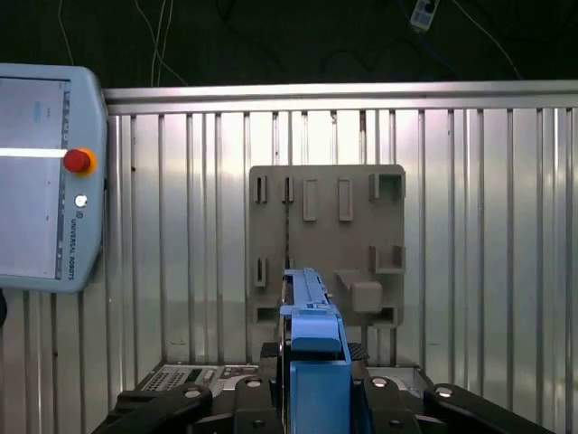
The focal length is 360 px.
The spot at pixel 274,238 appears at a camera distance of 0.49m.
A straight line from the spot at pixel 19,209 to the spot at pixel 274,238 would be 0.34m long.
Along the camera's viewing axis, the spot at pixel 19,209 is 0.47m out.
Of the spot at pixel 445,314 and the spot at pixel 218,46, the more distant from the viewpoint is the spot at pixel 218,46.
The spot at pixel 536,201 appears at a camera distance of 0.48m.
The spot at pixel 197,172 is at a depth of 0.49m.
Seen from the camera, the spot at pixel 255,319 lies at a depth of 0.45m.
